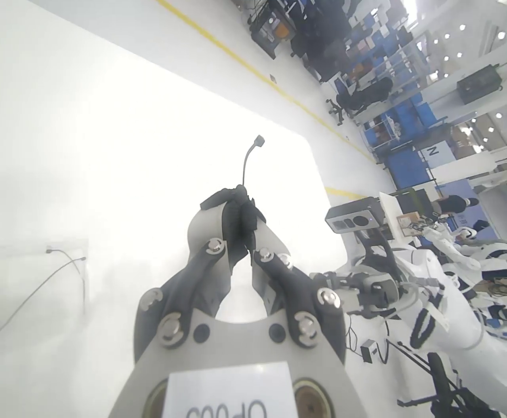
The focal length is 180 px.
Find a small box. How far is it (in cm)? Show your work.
Pixel: (405, 219)
Edges: (407, 213), (412, 236)
Apparent span = sqrt((412 - 407)^2 + (236 - 213)^2) = 24 px
Physical span ≈ 25.6 cm
Depth = focal length * physical span / apparent span = 180 * 25.6 / 24 = 192.0 cm
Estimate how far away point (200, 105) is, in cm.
45.9
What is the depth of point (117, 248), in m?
0.256
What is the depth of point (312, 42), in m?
3.299
